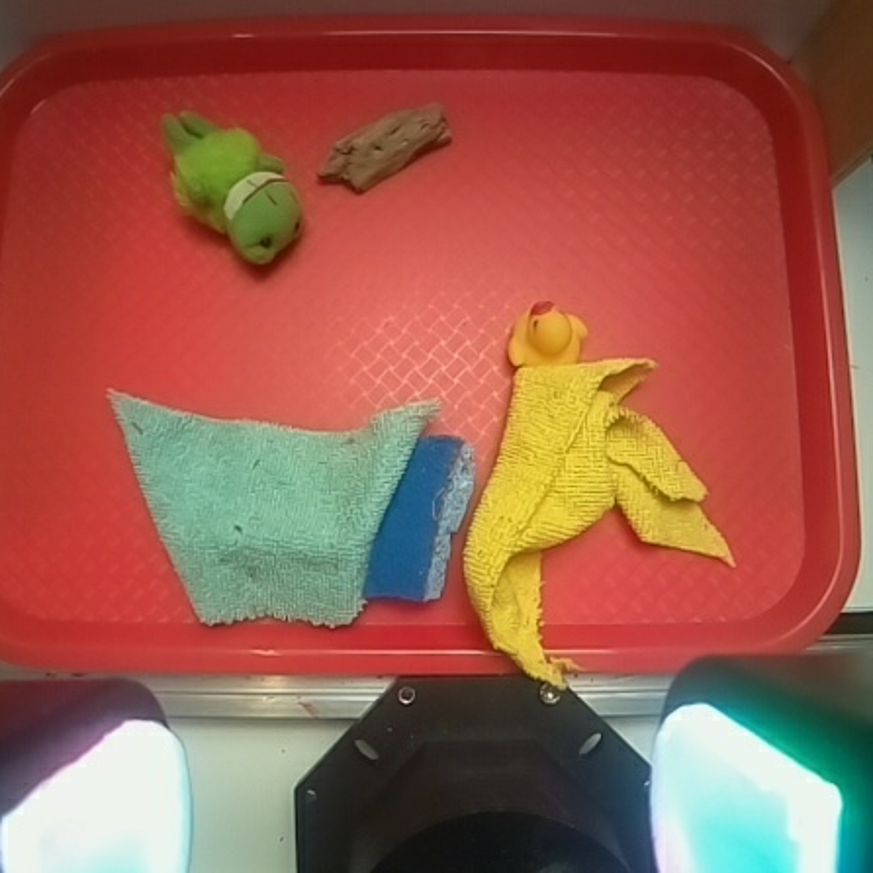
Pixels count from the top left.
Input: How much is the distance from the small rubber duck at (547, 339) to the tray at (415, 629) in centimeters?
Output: 14.0
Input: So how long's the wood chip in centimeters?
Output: 6.6
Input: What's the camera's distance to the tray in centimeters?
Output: 28.6
